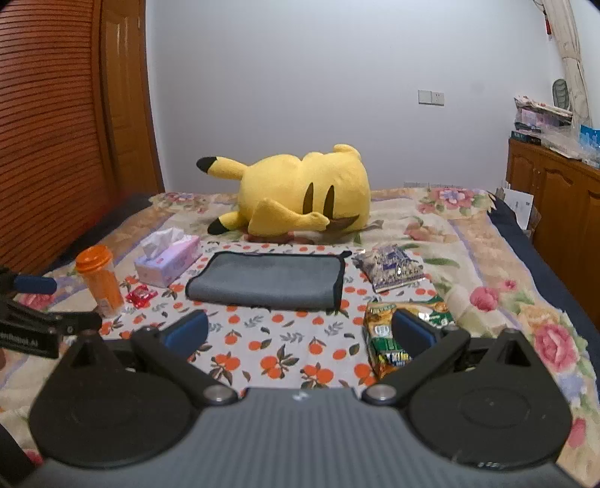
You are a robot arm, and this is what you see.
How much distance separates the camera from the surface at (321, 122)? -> 163.2cm
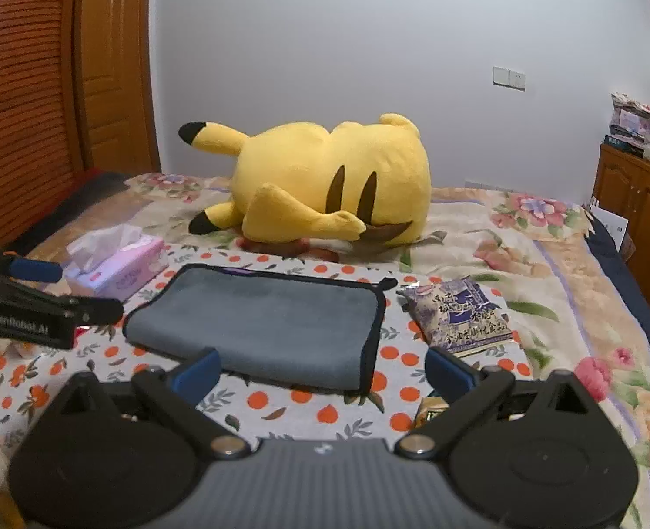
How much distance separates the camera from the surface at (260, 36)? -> 133.3cm
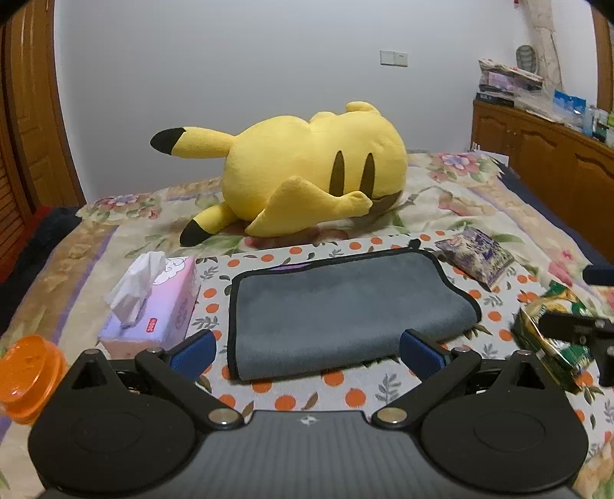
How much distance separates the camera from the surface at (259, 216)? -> 48.9cm
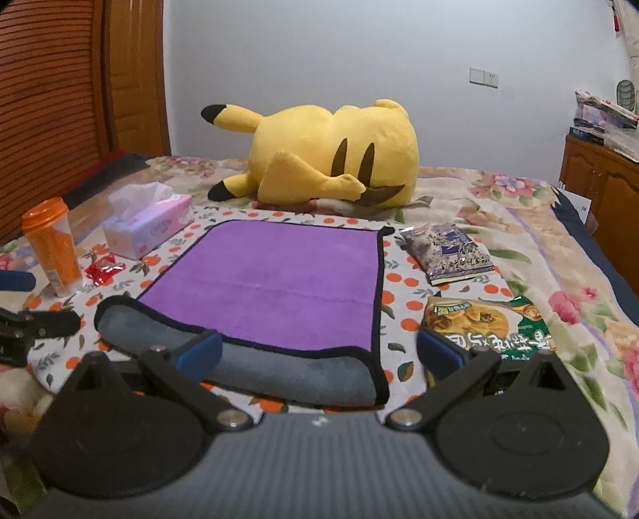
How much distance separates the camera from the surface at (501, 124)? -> 129.9cm
